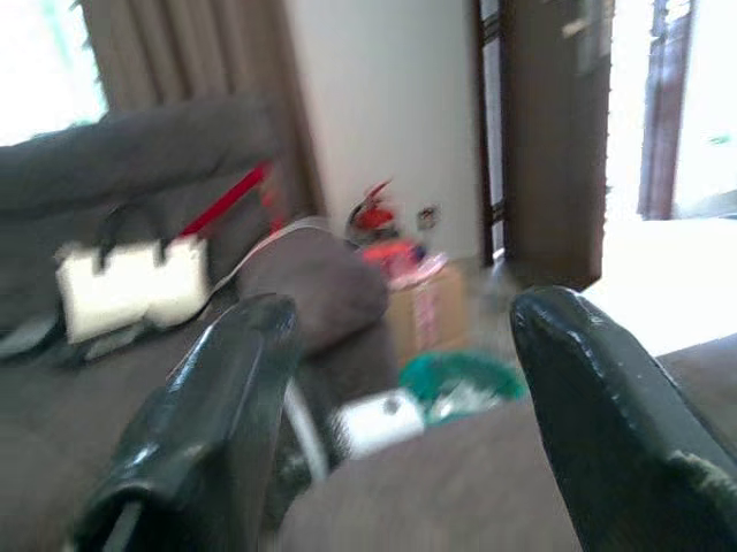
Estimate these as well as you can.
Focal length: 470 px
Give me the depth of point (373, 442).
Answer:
I'd say 66.4 centimetres.
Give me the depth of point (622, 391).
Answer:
I'd say 6.3 centimetres.
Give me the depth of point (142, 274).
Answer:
I'd say 102.8 centimetres.
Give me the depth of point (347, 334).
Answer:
I'd say 83.5 centimetres.
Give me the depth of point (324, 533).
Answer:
I'd say 36.0 centimetres.
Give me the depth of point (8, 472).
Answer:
I'd say 76.1 centimetres.
